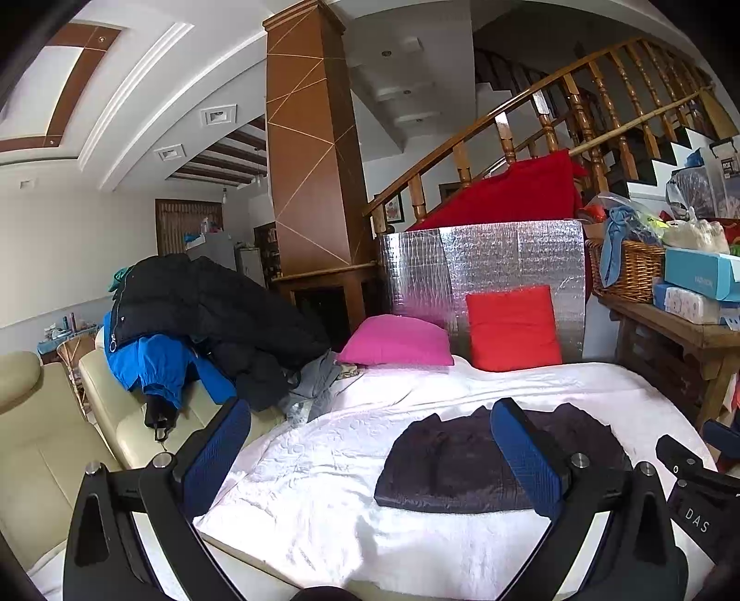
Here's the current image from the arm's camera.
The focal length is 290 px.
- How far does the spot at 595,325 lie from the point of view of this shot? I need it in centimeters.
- Approx. 107 cm
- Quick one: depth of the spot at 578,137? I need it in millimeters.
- Approx. 1998 mm
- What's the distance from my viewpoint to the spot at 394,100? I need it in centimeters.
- Approx. 284 cm
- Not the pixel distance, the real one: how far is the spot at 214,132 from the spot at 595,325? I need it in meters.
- Approx. 3.81 m
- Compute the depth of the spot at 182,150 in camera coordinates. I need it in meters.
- Approx. 2.46 m
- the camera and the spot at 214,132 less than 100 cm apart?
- No
